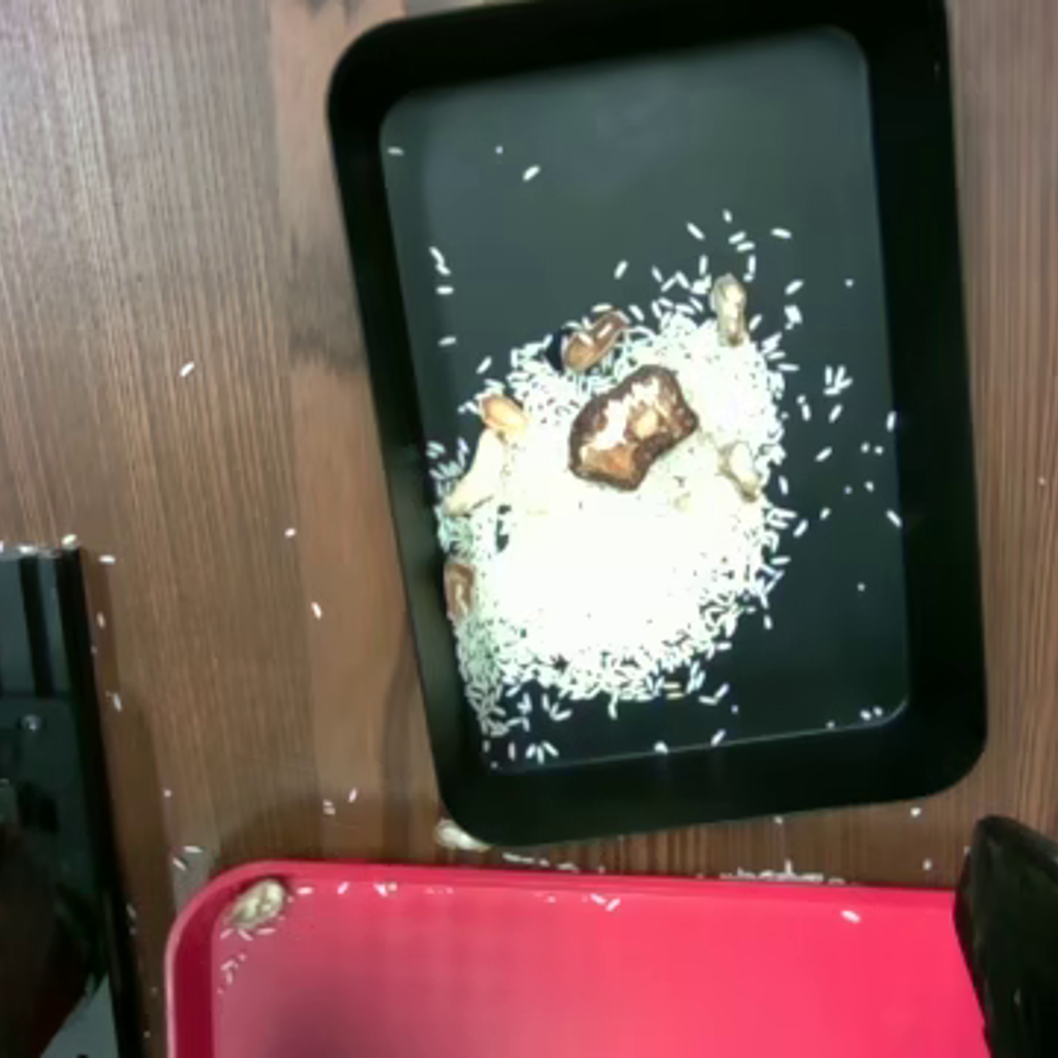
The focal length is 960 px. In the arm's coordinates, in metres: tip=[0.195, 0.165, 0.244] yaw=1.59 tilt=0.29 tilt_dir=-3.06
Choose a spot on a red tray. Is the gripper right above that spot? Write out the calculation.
Red tray: at (421, 959)
Going straight down, the gripper lands at: (515, 511)
Error right in the picture ≈ -0.035 m
Error up in the picture ≈ -0.181 m
Picture right, in the arm's axes = (cos(yaw), sin(yaw)) = (cos(1.59), sin(1.59)) = (-0.019, 1.000)
Picture up, in the arm's axes = (-sin(yaw), cos(yaw)) = (-1.000, -0.019)
Move = error right · picture right + error up · picture up = -0.035 · (-0.019, 1.000) + (-0.181) · (-1.000, -0.019) = (0.182, -0.032) m
New position = tip + move = (0.195, 0.165) + (0.182, -0.032) = (0.377, 0.133) m
Length of the move = √(0.182² + (-0.032)²) = 0.185 m
Lined up (within 0.02 m)? 0.185 ≥ 0.02, so no
